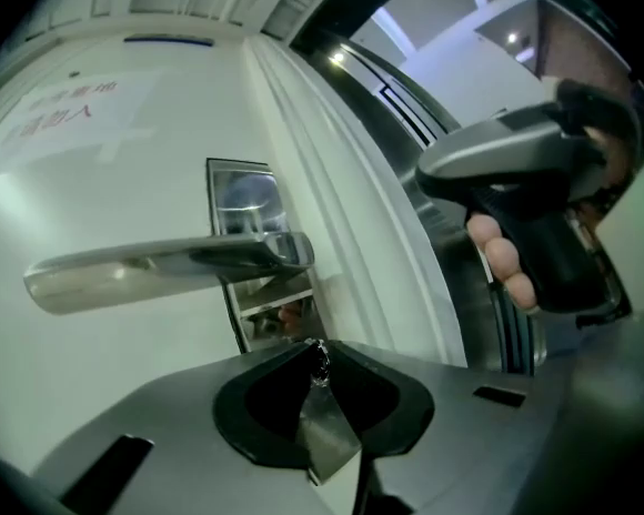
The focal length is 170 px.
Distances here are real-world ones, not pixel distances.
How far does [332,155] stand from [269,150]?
0.260 ft

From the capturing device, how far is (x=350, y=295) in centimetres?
13.8

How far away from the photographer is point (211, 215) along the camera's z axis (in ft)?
0.386

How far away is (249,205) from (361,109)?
544mm

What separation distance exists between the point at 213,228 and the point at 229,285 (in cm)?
4.8

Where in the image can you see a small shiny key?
[319,370]

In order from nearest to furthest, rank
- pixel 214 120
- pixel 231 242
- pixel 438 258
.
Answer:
pixel 231 242 → pixel 214 120 → pixel 438 258

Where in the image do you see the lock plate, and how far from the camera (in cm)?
(241, 197), 13.4 cm

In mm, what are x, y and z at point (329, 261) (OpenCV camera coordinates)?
(6, 3, 149)

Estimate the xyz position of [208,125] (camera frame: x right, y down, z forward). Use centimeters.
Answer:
(-13.2, -15.7, 14.4)

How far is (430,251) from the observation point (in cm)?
32.5

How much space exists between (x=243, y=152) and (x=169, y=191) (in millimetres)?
94

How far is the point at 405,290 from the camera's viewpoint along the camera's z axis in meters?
0.167

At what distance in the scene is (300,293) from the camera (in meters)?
0.131

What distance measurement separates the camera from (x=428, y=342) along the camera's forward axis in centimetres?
15.8

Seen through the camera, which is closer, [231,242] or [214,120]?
[231,242]

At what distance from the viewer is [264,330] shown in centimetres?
10.6

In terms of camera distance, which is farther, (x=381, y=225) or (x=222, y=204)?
(x=381, y=225)

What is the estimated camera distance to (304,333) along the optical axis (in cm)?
12.2

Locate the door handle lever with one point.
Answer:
(163, 272)
